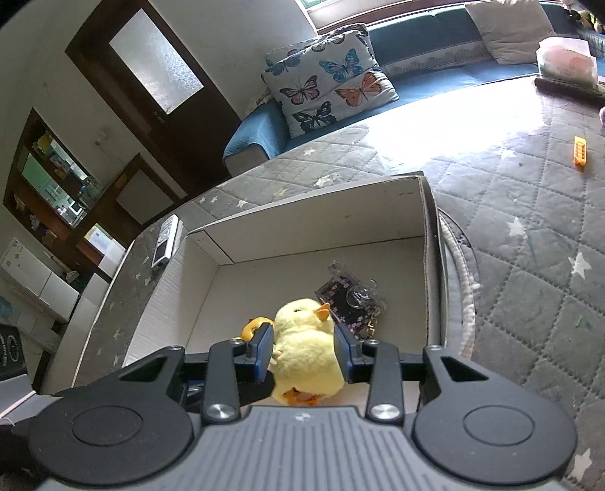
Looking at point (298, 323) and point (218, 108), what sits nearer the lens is point (298, 323).
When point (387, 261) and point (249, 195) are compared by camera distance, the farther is point (249, 195).
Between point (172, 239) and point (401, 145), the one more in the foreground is point (401, 145).
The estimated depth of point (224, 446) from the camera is 4.4 cm.
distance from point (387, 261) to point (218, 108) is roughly 216.0 cm
